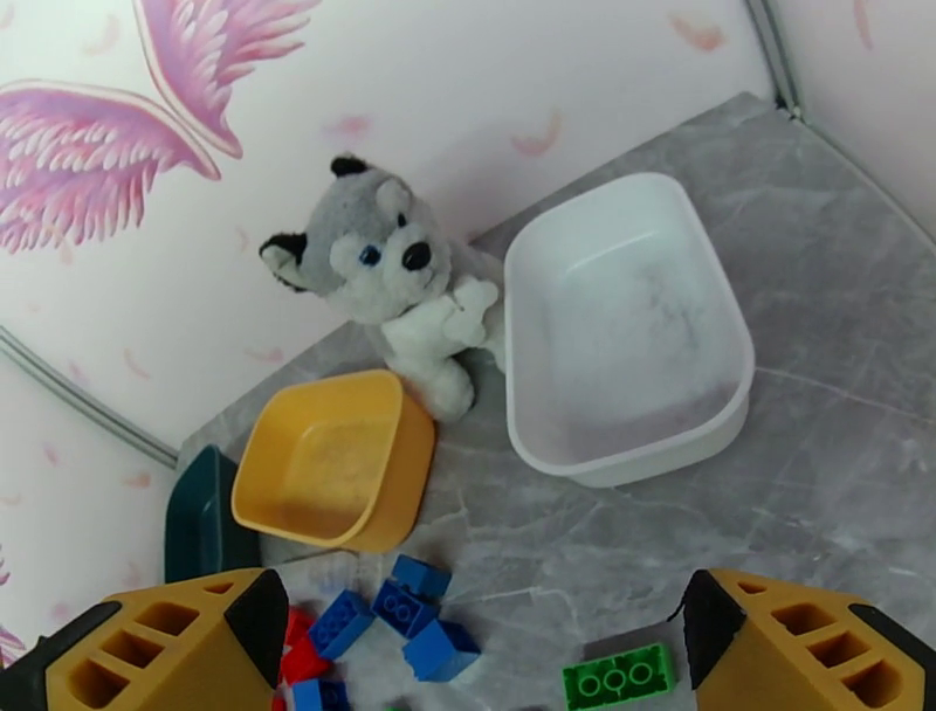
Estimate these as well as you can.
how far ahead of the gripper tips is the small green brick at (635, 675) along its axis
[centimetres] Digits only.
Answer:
6.0
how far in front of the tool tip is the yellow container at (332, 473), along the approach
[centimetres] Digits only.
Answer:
33.0
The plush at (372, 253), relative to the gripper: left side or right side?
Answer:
left
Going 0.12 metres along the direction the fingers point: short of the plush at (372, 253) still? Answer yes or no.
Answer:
Yes.
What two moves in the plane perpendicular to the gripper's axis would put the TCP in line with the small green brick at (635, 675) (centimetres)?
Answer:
right 8.6; down 17.7
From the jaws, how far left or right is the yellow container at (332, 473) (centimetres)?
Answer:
left 15.8
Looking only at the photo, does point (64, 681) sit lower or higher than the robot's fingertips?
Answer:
Lower.
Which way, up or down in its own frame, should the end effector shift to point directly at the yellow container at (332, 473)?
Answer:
down
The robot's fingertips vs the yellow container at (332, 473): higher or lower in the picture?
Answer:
Lower.
